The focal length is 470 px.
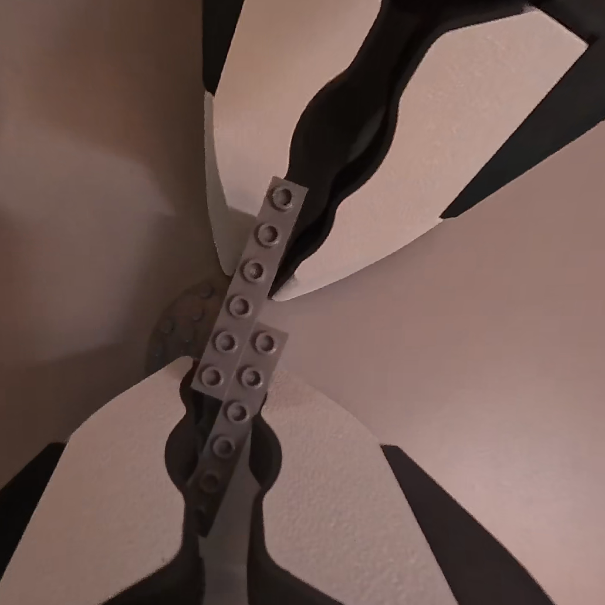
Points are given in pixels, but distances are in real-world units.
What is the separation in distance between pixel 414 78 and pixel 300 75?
24 millimetres

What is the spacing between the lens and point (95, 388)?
0.508 feet

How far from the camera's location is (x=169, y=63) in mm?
178

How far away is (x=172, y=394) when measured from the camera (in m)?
0.105

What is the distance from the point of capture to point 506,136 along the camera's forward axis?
0.122 meters

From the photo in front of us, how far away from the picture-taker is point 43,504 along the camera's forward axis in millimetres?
69

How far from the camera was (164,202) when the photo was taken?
0.170 metres

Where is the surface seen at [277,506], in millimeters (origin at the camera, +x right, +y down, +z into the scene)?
(-4, 35, 76)

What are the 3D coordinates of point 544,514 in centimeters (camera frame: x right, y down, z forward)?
(8.1, 7.4, 16.6)

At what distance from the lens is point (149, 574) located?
0.196 feet

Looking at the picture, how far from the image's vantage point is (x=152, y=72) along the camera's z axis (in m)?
0.177

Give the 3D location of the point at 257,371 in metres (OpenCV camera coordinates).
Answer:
(-0.010, 0.016, 0.100)

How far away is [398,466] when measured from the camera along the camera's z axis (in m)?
0.090
